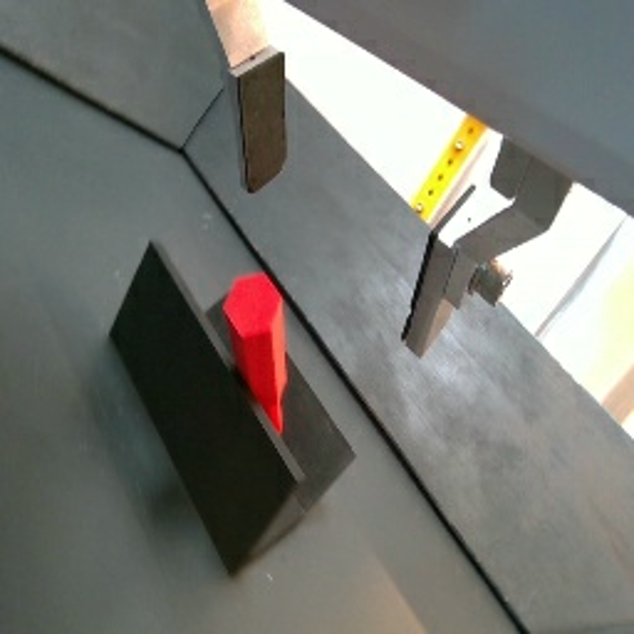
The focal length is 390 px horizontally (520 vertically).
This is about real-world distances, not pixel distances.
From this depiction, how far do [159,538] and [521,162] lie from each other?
159 mm

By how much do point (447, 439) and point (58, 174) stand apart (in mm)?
366

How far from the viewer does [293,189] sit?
49.7cm

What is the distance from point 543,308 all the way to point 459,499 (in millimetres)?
239

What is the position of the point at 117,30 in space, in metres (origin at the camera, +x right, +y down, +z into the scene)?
(-0.211, -0.238, 0.422)

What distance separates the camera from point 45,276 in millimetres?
205

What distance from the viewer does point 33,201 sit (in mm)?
238

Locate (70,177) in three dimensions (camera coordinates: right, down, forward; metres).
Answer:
(-0.179, -0.080, 0.288)

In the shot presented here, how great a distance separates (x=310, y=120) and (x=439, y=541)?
0.441m

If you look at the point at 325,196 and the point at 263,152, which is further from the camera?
the point at 325,196

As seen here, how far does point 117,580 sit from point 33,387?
2.81 inches

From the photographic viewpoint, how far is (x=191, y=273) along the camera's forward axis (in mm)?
323

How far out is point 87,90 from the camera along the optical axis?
39.7 centimetres

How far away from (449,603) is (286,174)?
15.70 inches

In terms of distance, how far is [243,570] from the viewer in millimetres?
173

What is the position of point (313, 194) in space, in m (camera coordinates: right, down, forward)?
(0.005, -0.120, 0.496)

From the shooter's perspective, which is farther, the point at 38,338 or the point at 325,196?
the point at 325,196

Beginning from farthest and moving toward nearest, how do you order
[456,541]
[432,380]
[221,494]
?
1. [432,380]
2. [456,541]
3. [221,494]

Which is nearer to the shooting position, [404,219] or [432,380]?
[432,380]

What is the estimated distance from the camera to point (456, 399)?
0.389 meters

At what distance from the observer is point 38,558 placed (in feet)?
0.405

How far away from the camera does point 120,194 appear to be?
1.067ft

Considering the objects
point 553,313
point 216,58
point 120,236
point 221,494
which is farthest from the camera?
point 216,58
